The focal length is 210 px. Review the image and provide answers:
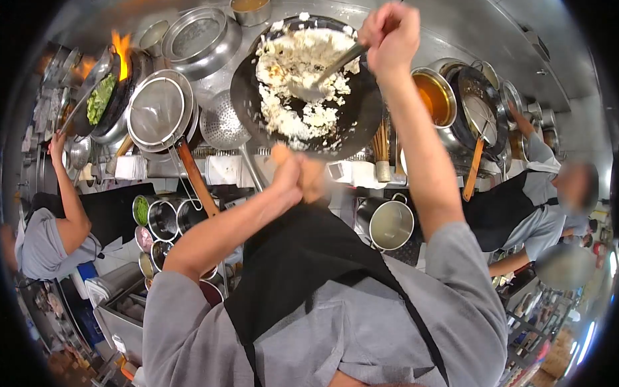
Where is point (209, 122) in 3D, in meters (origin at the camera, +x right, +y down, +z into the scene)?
(-0.388, -0.273, 0.693)

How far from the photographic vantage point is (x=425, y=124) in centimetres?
25.1

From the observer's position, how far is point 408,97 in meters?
0.238

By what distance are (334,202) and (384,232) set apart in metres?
0.518

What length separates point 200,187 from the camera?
0.536 m

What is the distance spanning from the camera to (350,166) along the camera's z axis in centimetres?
75.7

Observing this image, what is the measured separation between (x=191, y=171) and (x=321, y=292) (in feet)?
1.736

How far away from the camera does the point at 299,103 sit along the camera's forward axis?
0.622 meters

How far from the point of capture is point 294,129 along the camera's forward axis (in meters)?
0.589

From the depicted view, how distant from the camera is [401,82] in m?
0.229

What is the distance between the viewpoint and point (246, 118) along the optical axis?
50.5cm

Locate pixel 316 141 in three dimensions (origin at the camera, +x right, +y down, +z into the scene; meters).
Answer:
(0.020, -0.153, 0.589)

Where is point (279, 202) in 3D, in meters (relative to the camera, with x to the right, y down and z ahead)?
(-0.055, 0.017, 0.372)

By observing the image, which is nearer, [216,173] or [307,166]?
[307,166]

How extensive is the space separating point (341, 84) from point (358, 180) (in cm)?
35.9

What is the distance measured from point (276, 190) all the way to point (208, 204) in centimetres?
27.8

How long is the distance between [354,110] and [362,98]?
0.179 feet

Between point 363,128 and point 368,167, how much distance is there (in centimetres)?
22.0

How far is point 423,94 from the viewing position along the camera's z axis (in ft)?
2.141
